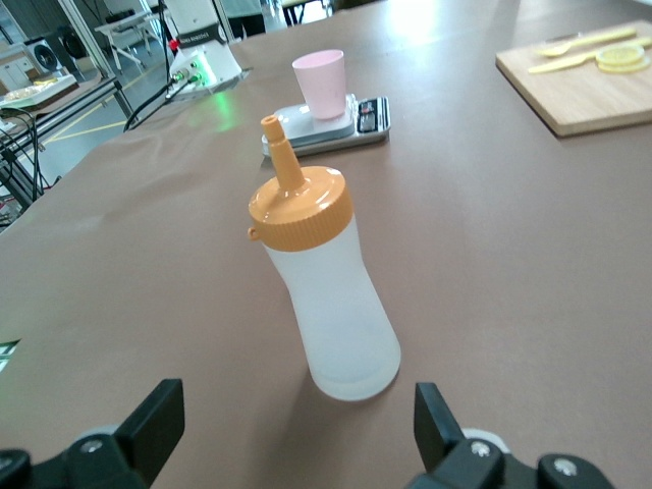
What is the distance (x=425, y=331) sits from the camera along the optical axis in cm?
30.7

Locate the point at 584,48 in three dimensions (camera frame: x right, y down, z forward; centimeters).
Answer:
(41.4, -32.0, 63.1)

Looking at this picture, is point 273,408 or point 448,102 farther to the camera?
point 448,102

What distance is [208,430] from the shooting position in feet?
0.941

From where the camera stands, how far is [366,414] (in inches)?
10.53

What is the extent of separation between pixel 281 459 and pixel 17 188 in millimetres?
1567

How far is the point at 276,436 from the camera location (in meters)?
0.271

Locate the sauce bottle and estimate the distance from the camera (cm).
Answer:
[326, 295], 21.6 cm

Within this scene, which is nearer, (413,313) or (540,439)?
(540,439)

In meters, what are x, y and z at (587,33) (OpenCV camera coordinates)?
(0.491, -0.405, 0.741)

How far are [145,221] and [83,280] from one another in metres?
0.123

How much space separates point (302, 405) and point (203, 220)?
32.8 centimetres

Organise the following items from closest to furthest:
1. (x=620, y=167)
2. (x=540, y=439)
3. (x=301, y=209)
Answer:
(x=301, y=209), (x=540, y=439), (x=620, y=167)

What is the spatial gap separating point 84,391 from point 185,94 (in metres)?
0.977

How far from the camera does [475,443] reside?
4.13 inches

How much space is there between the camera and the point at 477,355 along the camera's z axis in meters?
0.281

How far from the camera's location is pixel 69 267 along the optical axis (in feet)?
1.724

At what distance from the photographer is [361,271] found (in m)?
0.224
